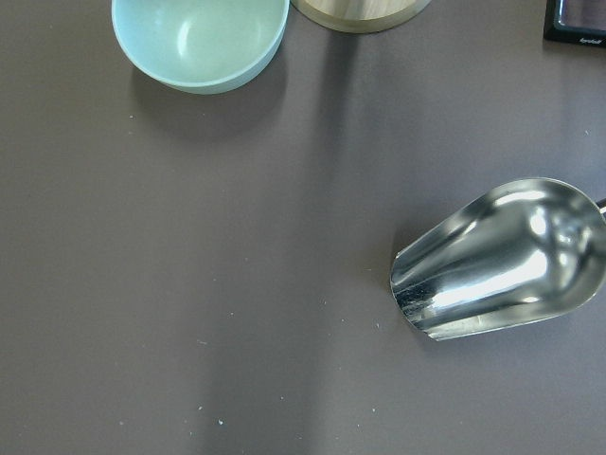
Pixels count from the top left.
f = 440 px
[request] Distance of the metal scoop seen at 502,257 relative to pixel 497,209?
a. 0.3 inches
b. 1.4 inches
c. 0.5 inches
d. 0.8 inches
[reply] b
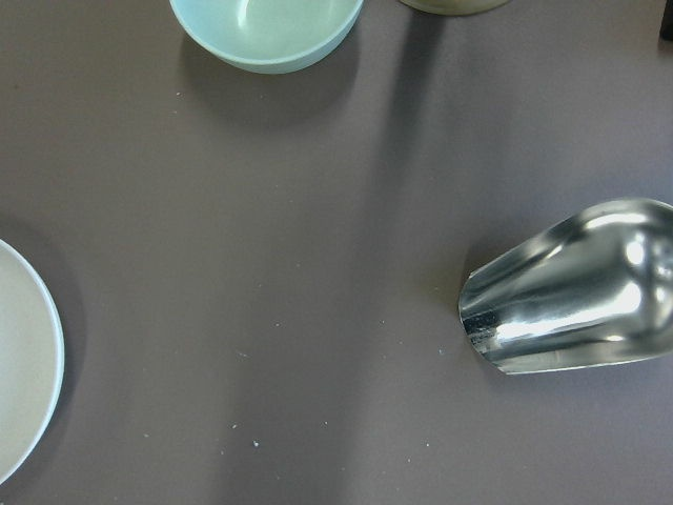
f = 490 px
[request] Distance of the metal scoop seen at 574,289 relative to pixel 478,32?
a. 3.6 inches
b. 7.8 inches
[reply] b
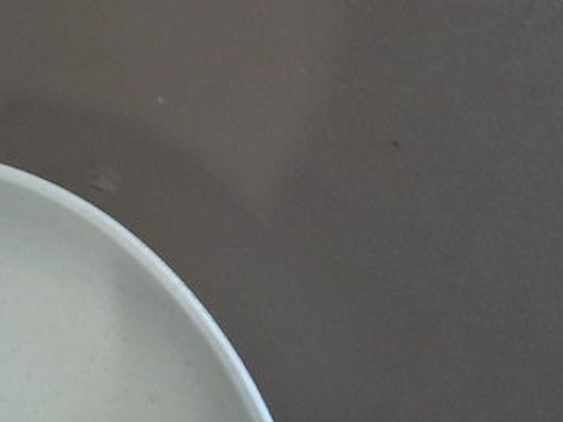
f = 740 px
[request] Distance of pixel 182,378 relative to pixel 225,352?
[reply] 0.5 inches.
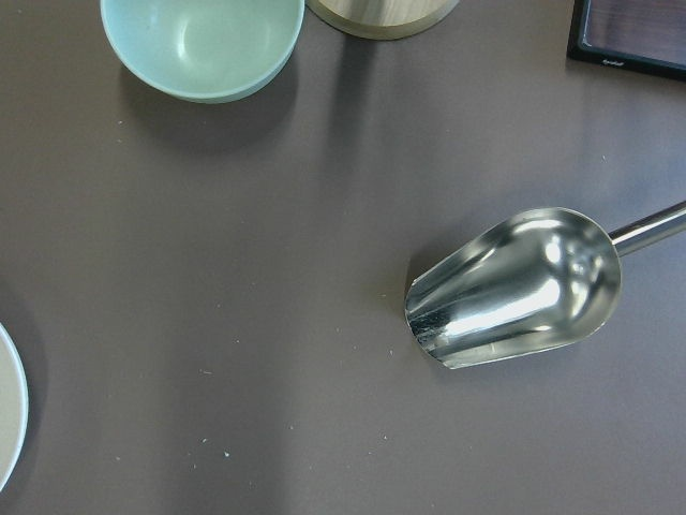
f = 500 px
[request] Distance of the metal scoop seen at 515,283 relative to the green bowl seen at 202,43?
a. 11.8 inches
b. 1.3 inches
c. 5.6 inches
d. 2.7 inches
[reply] a
